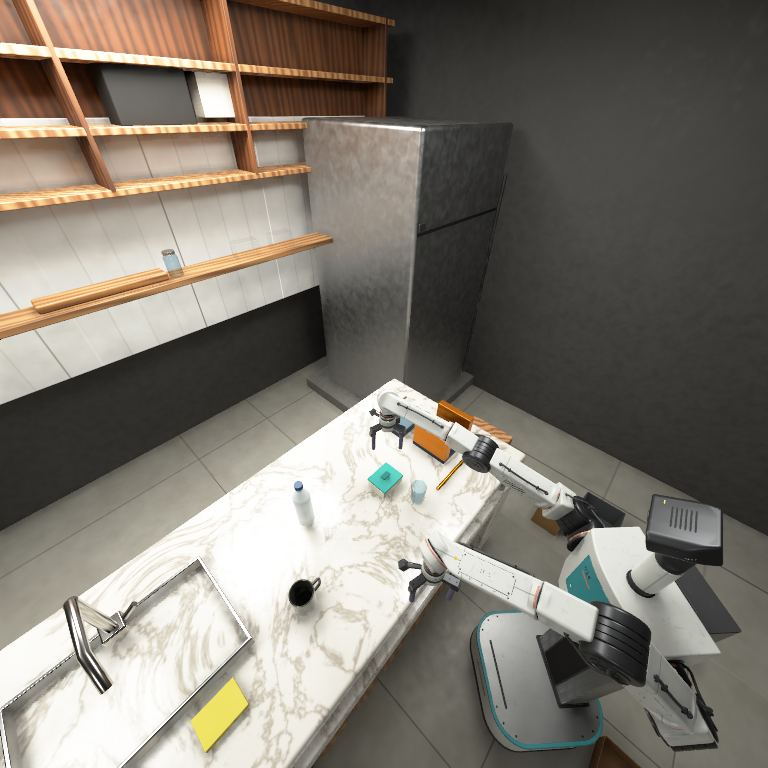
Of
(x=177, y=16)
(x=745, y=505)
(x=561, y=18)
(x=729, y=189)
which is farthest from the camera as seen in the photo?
(x=745, y=505)

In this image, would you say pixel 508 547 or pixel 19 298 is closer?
pixel 19 298

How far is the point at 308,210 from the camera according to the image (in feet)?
8.412

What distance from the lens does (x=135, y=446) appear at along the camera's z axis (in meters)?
2.726

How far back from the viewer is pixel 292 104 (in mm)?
2155

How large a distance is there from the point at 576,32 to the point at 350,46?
4.576ft

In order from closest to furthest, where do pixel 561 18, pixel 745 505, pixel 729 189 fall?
pixel 729 189
pixel 561 18
pixel 745 505

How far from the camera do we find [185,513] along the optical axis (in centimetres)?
241.9

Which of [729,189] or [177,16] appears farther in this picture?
[729,189]

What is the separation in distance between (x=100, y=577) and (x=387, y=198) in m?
2.896

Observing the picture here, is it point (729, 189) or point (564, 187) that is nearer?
point (729, 189)

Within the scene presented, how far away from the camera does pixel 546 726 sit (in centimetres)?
144.2

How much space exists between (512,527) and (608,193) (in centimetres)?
228.3

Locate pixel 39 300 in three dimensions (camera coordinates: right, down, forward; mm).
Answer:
(-1535, -372, 1492)

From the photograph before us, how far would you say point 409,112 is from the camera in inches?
105.82

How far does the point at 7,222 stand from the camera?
1.494 metres

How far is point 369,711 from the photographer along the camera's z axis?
1.653m

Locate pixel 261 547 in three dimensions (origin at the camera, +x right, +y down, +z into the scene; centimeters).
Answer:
(-49.3, 65.9, 134.9)

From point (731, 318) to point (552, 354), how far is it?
3.494 feet

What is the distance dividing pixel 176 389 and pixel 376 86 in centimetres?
275.8

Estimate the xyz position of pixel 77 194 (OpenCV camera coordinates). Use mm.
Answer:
(-1352, -836, 1477)

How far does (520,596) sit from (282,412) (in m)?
2.814

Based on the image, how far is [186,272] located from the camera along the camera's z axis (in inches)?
73.34
